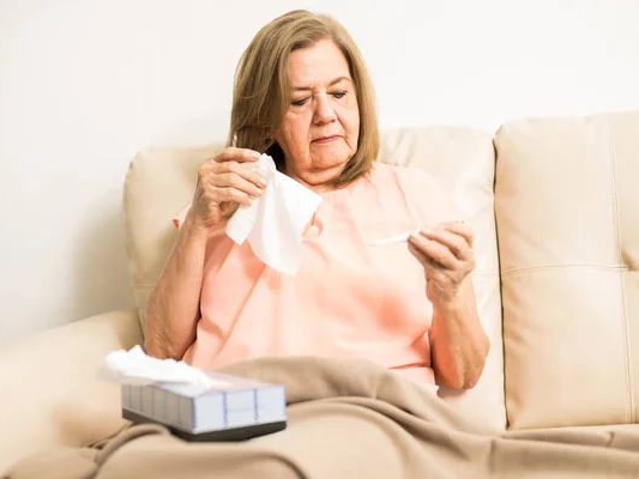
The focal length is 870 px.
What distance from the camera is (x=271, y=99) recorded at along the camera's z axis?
1614 mm

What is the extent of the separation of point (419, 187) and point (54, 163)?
98 cm

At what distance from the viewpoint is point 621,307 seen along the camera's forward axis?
62.3 inches

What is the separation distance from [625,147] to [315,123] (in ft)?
1.93

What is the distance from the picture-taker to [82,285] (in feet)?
6.99

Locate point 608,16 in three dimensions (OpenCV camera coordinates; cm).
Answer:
(63, -49, 189)

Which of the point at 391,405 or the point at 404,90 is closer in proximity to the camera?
the point at 391,405

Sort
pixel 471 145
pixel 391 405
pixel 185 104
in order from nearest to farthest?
pixel 391 405 < pixel 471 145 < pixel 185 104

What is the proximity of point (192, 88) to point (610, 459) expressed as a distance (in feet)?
4.35

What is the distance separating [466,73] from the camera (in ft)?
6.36

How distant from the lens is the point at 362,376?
121cm

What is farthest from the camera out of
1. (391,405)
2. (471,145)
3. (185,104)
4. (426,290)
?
(185,104)

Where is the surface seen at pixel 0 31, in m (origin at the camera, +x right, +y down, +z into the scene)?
(-0.78, -0.51, 2.12)

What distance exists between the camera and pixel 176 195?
180 centimetres

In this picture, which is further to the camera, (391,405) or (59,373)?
(59,373)

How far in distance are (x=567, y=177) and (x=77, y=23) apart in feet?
3.98

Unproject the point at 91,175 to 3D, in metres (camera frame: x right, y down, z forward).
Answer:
(-0.55, -0.16, 2.11)

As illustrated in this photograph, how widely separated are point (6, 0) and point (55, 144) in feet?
1.21

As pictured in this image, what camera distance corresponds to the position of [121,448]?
1047mm

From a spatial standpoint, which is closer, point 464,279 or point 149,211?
point 464,279

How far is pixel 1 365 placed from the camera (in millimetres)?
1419

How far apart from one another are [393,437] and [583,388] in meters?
0.56

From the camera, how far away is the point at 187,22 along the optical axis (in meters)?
2.04
